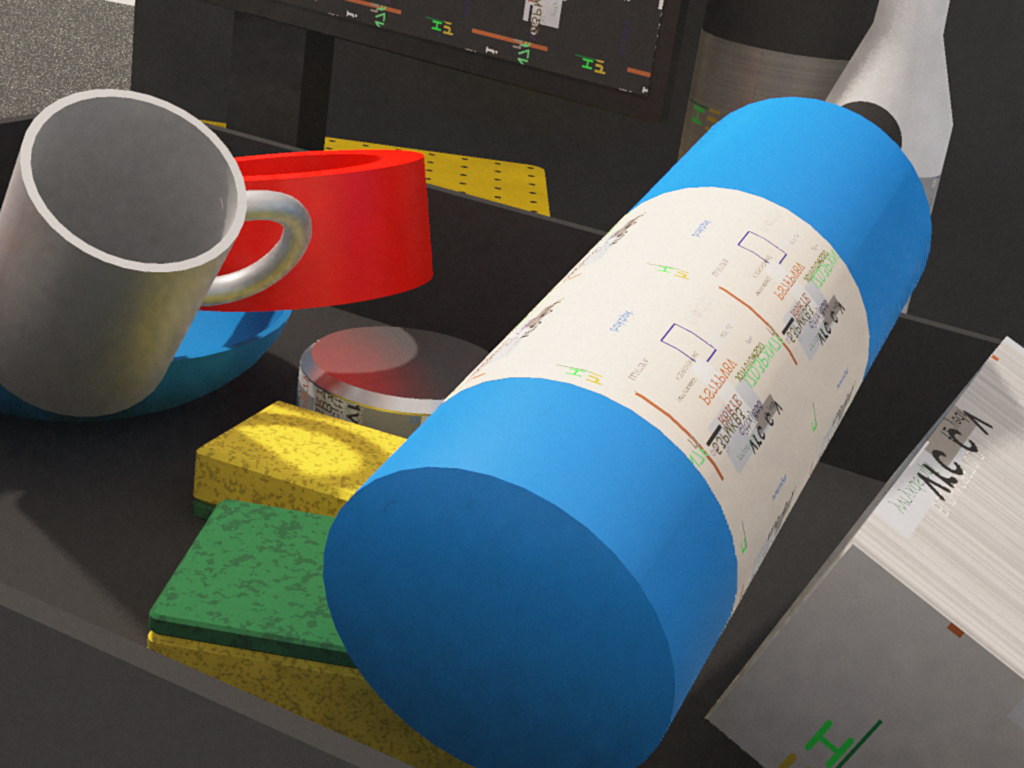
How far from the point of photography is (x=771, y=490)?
0.370 m

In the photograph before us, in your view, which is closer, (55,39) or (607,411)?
(607,411)

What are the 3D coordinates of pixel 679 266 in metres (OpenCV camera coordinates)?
(0.043, -0.031, 0.396)

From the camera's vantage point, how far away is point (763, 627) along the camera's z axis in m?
0.516

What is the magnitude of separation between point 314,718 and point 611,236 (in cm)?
15.5

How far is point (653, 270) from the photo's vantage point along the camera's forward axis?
394mm

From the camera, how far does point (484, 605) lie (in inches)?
13.28

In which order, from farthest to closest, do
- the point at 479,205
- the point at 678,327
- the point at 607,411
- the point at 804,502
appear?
the point at 479,205 > the point at 804,502 > the point at 678,327 > the point at 607,411

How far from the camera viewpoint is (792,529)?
591 mm

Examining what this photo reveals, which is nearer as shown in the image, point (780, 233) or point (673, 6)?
point (780, 233)

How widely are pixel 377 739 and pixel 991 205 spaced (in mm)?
831

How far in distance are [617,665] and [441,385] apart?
268 millimetres

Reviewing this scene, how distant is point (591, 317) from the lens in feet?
1.229

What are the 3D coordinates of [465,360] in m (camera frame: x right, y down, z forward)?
(-0.019, -0.009, 0.612)

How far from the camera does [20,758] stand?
34.1 centimetres

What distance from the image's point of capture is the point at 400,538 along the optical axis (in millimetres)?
339

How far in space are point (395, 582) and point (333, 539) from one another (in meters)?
0.017
